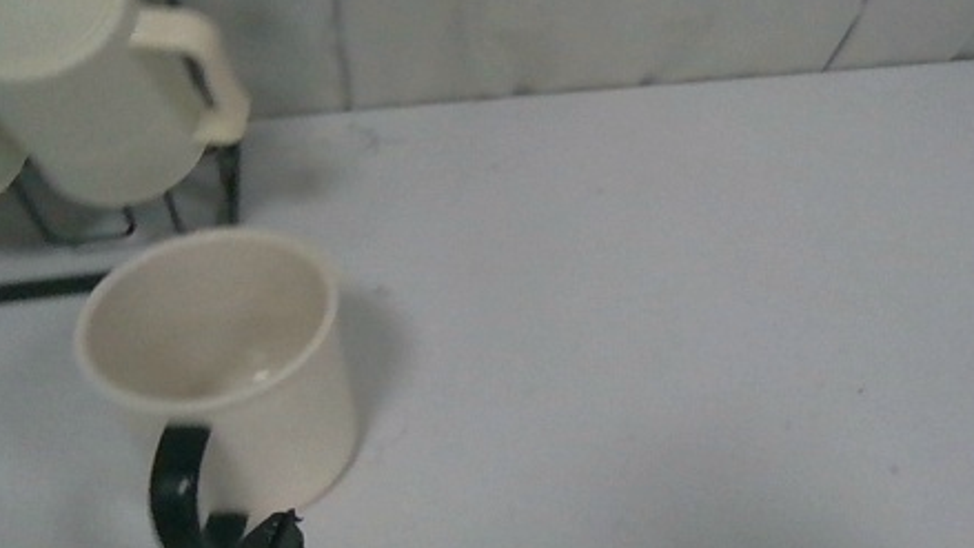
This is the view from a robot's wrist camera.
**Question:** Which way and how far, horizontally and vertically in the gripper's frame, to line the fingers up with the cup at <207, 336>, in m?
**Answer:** The sideways and vertical offset from the gripper's axis to the cup at <207, 336> is 0.164 m to the left and 0.133 m down.

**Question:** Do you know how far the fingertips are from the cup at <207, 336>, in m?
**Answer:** The fingertips are 0.334 m from the cup at <207, 336>.

